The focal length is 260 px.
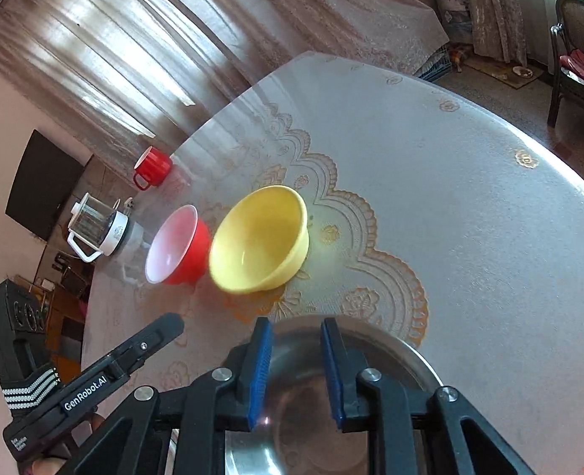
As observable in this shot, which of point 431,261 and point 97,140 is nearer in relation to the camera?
point 431,261

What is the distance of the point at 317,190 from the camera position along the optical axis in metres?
0.290

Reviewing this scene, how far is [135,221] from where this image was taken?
618 mm

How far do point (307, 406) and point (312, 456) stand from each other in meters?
0.045

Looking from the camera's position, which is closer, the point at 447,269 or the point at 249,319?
the point at 447,269

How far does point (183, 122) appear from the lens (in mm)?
1564

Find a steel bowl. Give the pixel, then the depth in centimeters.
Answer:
[322,417], 16.1 centimeters

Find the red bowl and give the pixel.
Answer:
(180, 248)

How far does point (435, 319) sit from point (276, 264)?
0.534 feet

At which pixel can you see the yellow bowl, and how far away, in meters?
[259,240], 0.291 meters

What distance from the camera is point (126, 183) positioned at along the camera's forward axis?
5.696ft

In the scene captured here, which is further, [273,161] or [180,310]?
[273,161]

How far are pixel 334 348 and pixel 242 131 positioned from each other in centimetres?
50.0

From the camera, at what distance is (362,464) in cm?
12.7

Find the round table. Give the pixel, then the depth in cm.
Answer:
[490, 215], 17.0 cm

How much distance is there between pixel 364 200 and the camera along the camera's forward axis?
0.817 feet

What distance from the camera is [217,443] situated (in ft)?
0.157

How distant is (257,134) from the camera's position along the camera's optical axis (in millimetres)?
453

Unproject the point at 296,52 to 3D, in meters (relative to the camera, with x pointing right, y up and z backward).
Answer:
(0.025, 1.164, -1.325)

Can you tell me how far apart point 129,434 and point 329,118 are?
1.319ft

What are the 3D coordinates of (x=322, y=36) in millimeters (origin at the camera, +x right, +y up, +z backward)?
(172, 1195, -1183)
